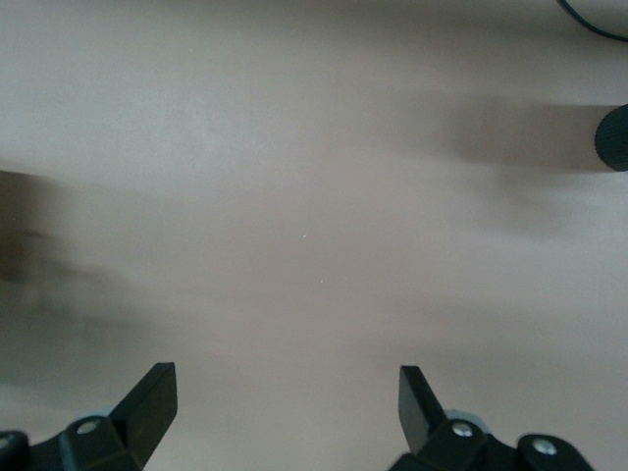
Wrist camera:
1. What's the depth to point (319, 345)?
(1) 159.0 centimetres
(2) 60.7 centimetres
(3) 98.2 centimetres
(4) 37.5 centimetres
(2) 60.7 centimetres
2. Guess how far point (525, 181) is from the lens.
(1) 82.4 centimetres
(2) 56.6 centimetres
(2) 56.6 centimetres
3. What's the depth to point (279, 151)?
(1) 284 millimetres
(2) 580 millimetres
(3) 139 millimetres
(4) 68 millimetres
(2) 580 millimetres
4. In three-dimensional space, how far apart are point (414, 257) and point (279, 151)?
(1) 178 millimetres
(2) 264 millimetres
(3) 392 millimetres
(2) 264 millimetres
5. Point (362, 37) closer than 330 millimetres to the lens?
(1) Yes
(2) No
(2) No
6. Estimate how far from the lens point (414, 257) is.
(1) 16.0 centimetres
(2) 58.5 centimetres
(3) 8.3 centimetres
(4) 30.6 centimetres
(2) 58.5 centimetres
